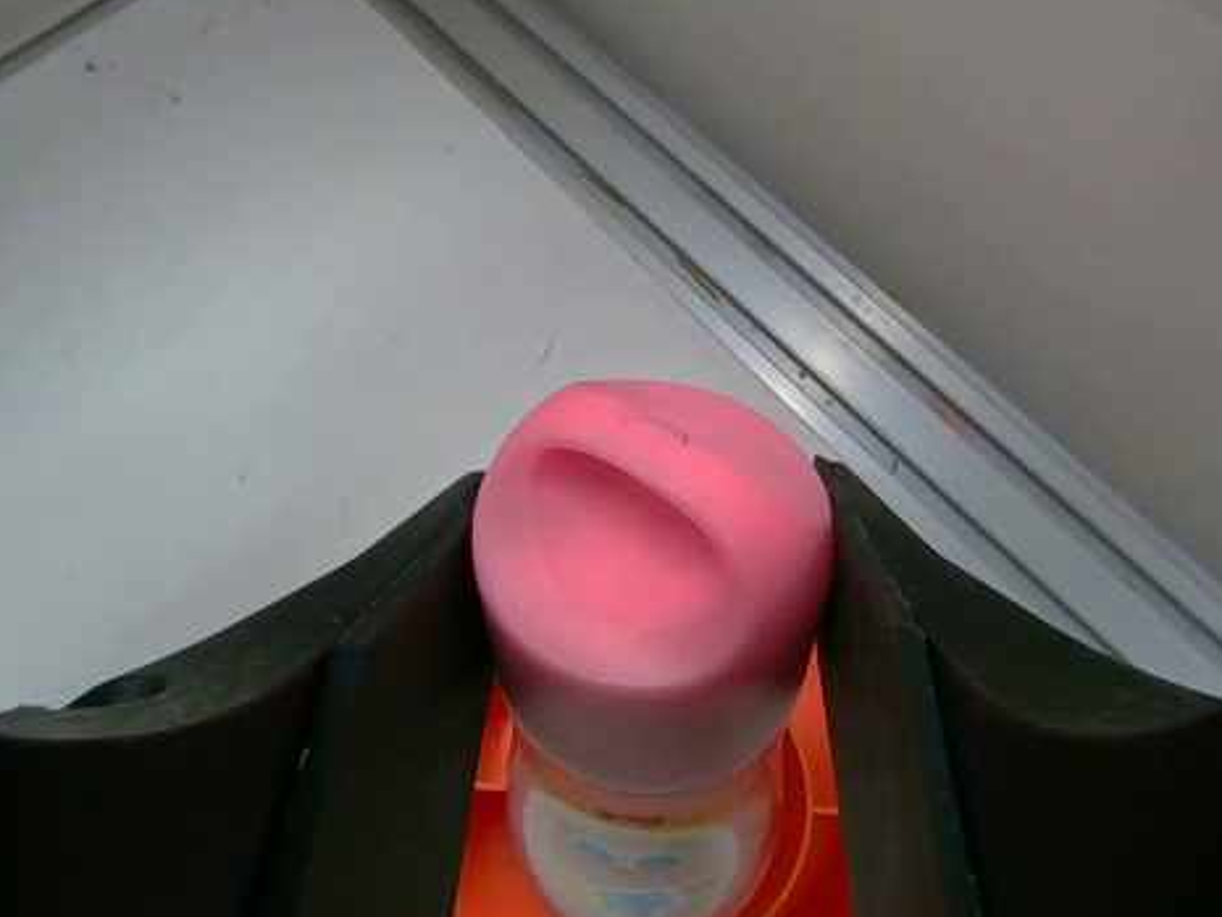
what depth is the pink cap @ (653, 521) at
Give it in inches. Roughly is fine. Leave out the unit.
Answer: 5
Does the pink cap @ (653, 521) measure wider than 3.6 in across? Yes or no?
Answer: No
